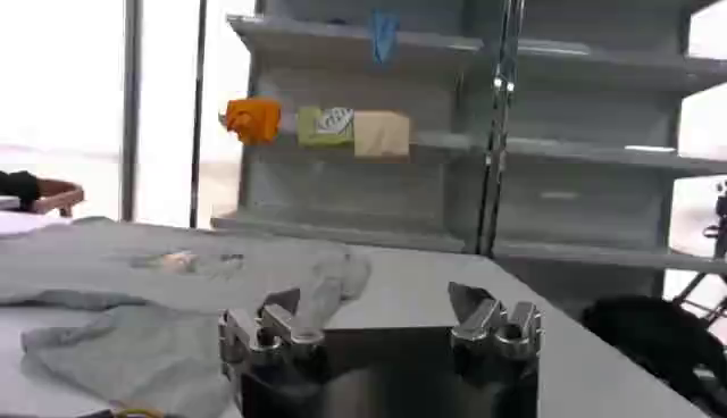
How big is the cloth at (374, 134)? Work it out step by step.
True size: about 18.6 cm
Opposite edges: (354, 134), (409, 134)
Size in pixels = 409 - 354 = 55 px
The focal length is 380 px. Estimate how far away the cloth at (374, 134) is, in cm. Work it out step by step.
Distance from the camera = focal length * true size / size in pixels = 380 * 18.6 / 55 = 128.5 cm
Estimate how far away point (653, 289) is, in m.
1.613
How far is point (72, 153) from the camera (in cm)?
195.1
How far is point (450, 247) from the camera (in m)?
1.324
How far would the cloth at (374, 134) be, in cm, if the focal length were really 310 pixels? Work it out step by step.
Distance from the camera = focal length * true size / size in pixels = 310 * 18.6 / 55 = 104.8 cm
